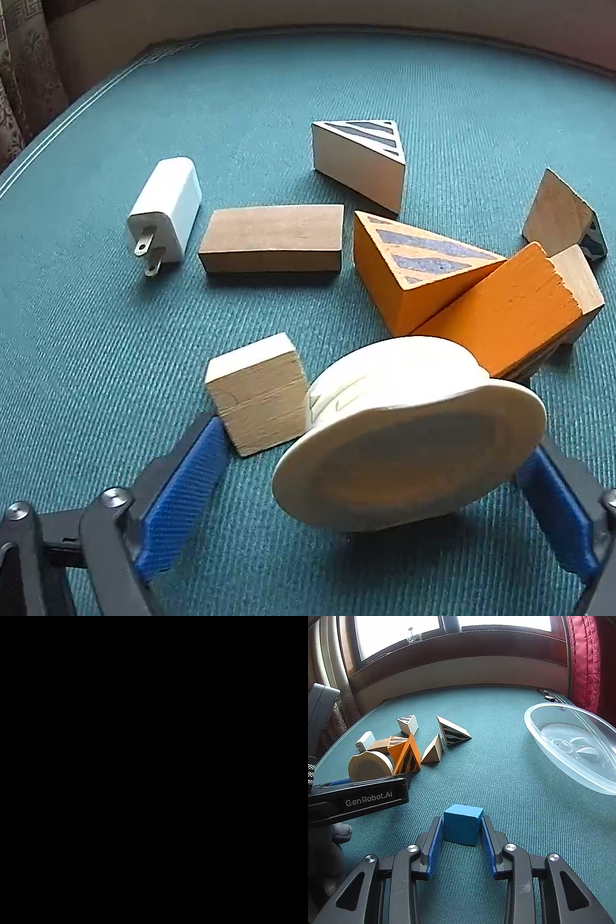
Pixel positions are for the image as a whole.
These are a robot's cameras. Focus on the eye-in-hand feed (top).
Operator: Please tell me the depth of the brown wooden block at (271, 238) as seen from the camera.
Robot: about 15.5 centimeters
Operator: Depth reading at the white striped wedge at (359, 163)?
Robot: about 17.4 centimeters
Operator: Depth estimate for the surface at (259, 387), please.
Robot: about 11.7 centimeters
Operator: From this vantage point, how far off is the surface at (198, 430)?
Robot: about 10.6 centimeters
